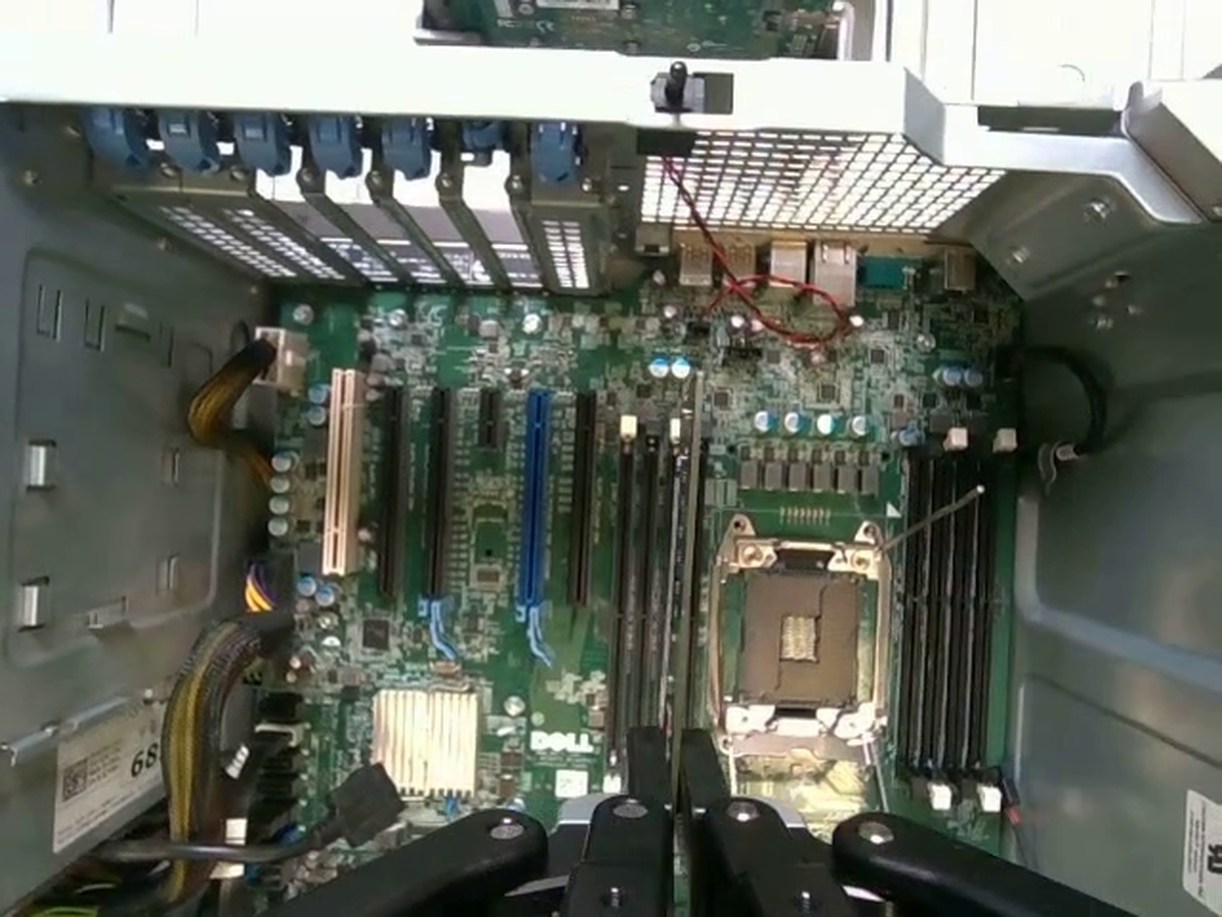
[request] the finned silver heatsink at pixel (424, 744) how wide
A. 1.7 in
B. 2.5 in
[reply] A
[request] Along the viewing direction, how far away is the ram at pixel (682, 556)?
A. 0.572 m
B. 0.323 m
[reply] B
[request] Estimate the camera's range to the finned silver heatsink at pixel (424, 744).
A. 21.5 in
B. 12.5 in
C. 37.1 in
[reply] B
